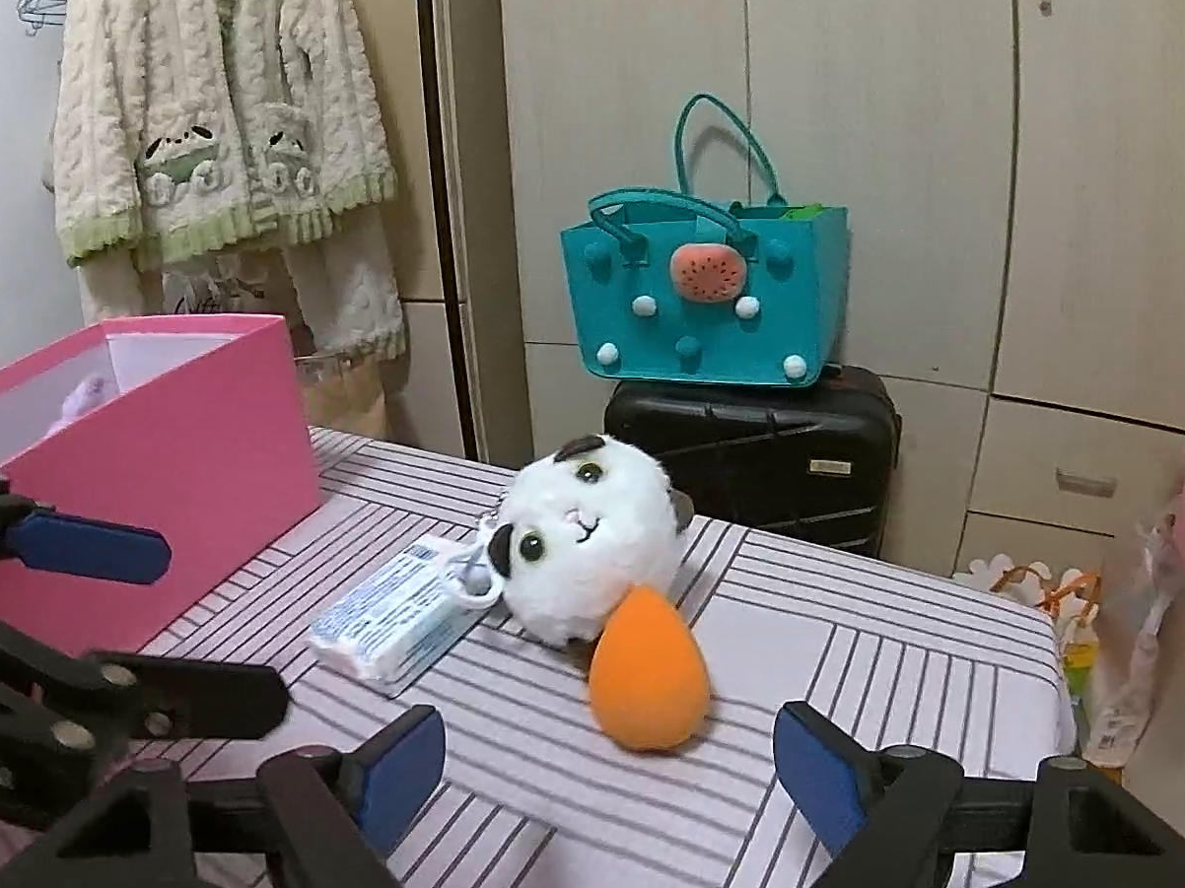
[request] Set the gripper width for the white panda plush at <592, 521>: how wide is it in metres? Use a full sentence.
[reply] Width-wise, the white panda plush at <592, 521> comes in at 0.070 m.
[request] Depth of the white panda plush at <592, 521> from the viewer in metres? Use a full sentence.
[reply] The white panda plush at <592, 521> is at a depth of 0.244 m.
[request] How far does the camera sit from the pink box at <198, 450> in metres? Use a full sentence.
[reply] The pink box at <198, 450> has a depth from the camera of 0.299 m.
